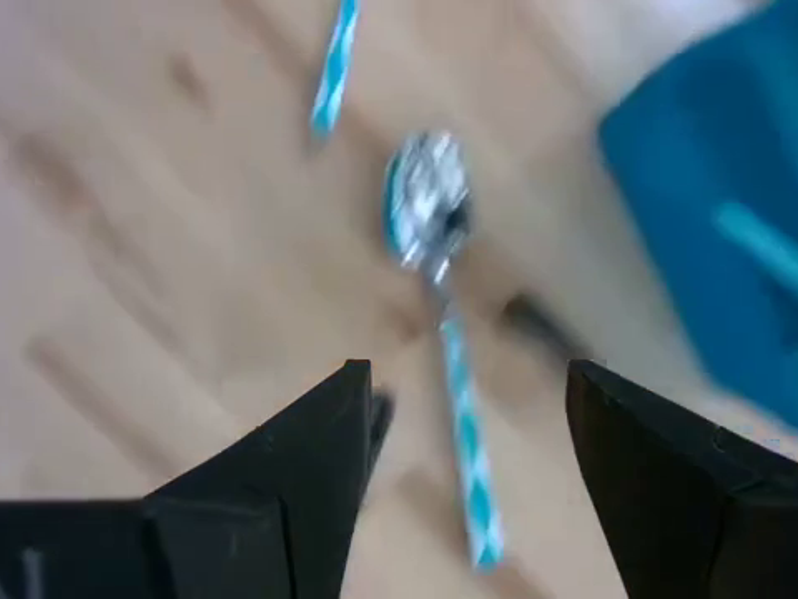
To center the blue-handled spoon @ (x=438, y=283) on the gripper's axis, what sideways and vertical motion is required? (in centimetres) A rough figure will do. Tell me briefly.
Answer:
You'd move 1 cm to the left and 3 cm down.
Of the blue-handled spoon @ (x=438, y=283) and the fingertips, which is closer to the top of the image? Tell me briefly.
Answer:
The blue-handled spoon @ (x=438, y=283) is closer to the top edge than the fingertips.
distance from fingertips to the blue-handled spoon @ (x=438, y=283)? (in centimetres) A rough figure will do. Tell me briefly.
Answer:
About 15 cm from the blue-handled spoon @ (x=438, y=283).
